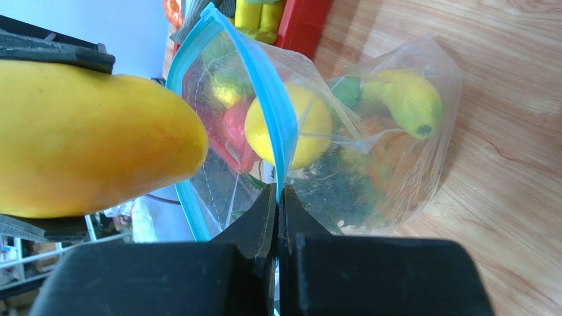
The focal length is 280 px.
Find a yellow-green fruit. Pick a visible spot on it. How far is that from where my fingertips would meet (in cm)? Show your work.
Where the fingertips would meet: pixel (276, 189), depth ≈ 14.9 cm
Yellow-green fruit: pixel (104, 135), depth ≈ 11.4 cm
Ahead = object depth − fingertip depth = 11.4 − 14.9 = -3.5 cm
Right of the fingertips ≈ -7.0 cm
Down from the fingertips ≈ -2.6 cm
Distance = √(ahead² + right² + down²) = √((-3.5)² + (-7.0)² + (-2.6)²) = 8.2 cm
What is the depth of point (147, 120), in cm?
12.9
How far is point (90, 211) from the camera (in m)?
0.126
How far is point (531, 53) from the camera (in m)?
0.225
